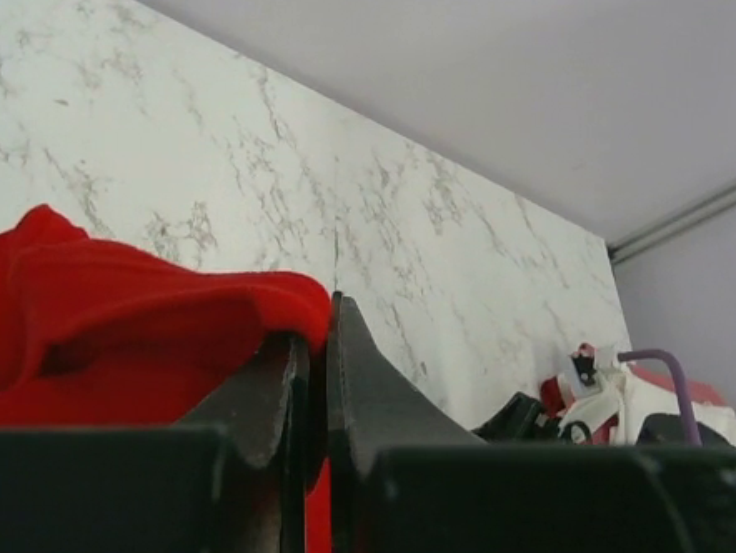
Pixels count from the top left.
what depth is the spot at (681, 114) at
I need it in m. Number only.
Answer: 0.835
Estimate the true distance between the spot at (393, 317) and the spot at (313, 135). I need it in m. Number only.
Answer: 0.226
From this vantage point, how far off is the spot at (313, 135), in m? Number only.
Answer: 0.736
Which sits in front relative to the camera, the spot at (696, 132) or the spot at (393, 317)?
Answer: spot at (393, 317)
